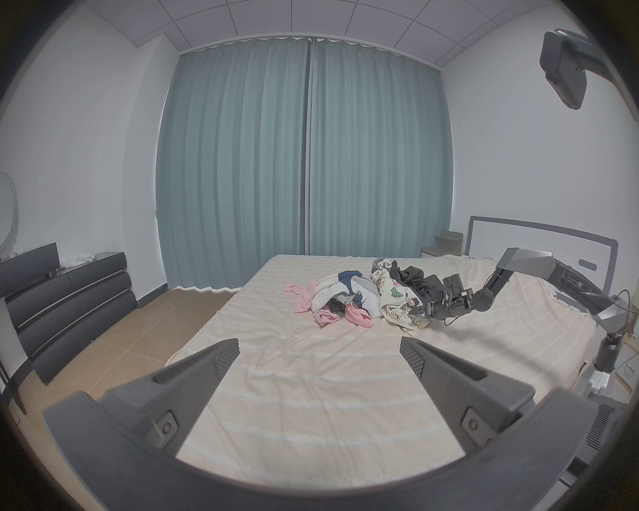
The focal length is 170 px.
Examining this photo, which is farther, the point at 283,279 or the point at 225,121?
the point at 225,121

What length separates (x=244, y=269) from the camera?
1666 millimetres

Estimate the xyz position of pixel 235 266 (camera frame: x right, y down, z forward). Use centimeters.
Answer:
(-84.8, 10.7, 165.2)

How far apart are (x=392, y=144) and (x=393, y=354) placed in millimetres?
1857

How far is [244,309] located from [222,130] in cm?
168.3

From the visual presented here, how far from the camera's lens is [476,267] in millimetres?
983

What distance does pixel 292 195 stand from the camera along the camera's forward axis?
1520 millimetres

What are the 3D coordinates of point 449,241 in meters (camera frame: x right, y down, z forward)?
(1.486, -0.161, 1.665)

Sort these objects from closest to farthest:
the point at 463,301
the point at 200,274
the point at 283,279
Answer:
the point at 463,301
the point at 283,279
the point at 200,274

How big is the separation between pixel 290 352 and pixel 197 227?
165.9 centimetres

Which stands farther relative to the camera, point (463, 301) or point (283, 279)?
point (283, 279)

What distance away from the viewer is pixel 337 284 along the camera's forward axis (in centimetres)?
60.7

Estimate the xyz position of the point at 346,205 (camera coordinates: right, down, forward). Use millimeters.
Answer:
(261, -487, 1606)

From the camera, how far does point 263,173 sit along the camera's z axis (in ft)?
4.75

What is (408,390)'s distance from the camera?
0.970ft

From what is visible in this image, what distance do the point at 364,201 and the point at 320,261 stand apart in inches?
30.64

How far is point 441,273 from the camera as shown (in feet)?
3.48

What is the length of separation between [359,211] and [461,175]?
4.347 ft

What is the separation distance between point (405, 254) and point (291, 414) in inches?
74.46

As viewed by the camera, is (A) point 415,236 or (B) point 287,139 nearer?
(B) point 287,139

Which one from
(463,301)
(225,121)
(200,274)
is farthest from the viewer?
(200,274)

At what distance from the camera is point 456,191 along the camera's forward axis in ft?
5.28

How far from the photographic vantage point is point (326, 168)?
1495mm
